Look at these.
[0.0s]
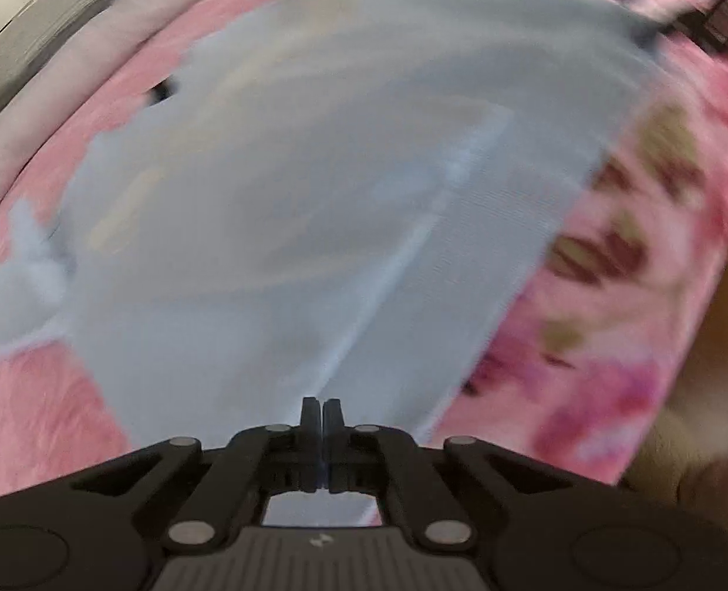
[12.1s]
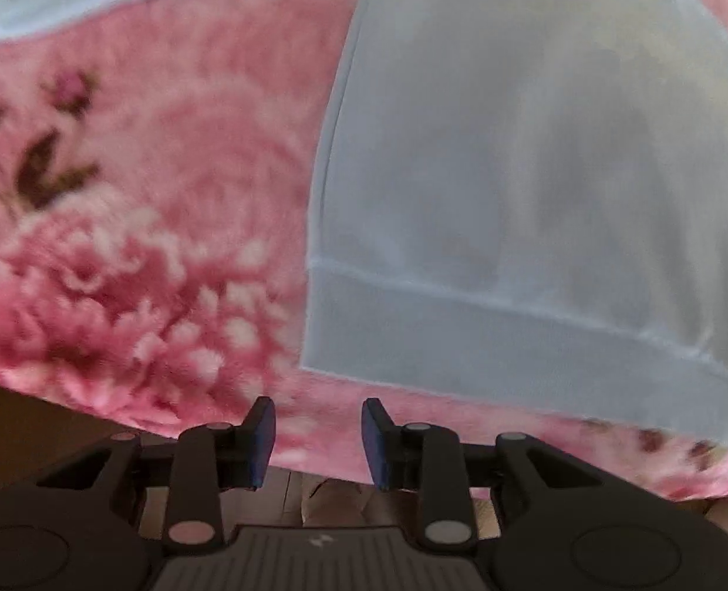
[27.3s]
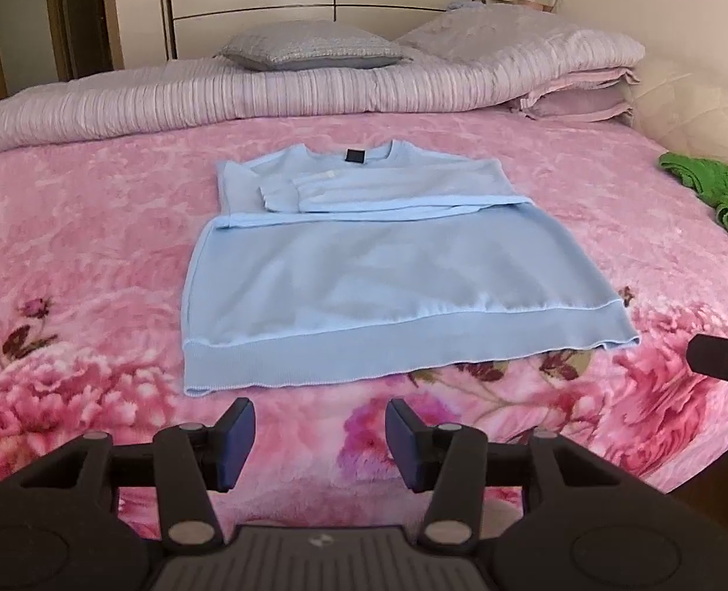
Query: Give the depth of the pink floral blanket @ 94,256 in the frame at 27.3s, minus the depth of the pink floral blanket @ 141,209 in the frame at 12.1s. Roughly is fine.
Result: 28 centimetres
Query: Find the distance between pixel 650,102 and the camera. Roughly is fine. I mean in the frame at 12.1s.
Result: roughly 26 centimetres
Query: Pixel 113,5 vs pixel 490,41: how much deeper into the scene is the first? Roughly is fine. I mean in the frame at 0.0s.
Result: roughly 29 centimetres
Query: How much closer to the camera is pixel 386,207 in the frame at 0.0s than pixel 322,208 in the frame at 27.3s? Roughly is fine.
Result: 31 centimetres
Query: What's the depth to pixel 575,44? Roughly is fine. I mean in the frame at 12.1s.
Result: roughly 26 centimetres
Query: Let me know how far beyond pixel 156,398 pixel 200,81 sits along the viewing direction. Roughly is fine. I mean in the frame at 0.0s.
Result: roughly 18 centimetres
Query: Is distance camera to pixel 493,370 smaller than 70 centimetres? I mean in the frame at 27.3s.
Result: yes
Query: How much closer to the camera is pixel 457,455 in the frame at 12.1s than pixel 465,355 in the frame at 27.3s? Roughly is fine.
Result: 27 centimetres
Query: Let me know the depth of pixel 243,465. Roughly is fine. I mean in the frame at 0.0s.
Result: roughly 8 centimetres
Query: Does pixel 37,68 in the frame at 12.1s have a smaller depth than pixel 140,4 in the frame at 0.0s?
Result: yes
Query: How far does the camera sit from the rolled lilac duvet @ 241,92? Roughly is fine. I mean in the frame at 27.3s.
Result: roughly 89 centimetres
